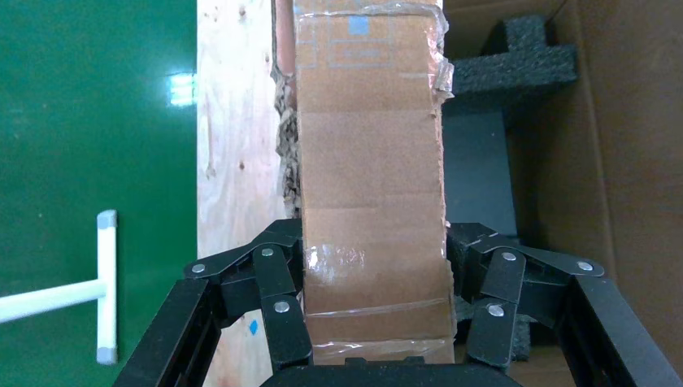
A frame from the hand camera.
depth of the spot at pixel (550, 70)
Answer in centimeters. 34.9 cm
Please tell me the depth of the spot at pixel (550, 61) as seen from the camera. Answer in centimeters. 34.9 cm
Measure the spot at pixel (450, 140) to the spot at pixel (550, 70), straight line. Answer in centimeters. 17.7 cm
The spot at pixel (472, 50) farther than the spot at pixel (567, 27) by? Answer in centimeters. 7.7 cm
I want to know how far the spot at pixel (485, 88) is from the spot at pixel (503, 168). Answer in centimeters. 18.3 cm
Which is closer to the camera if you compare the spot at pixel (485, 88) and the spot at pixel (503, 168)? the spot at pixel (485, 88)
How far does the spot at pixel (472, 50) sit from the spot at pixel (550, 61)? Answer in centimeters. 10.4 cm
How far away does the spot at pixel (450, 140) sit from the point where this was shot? Answer in centimeters. 51.3 cm
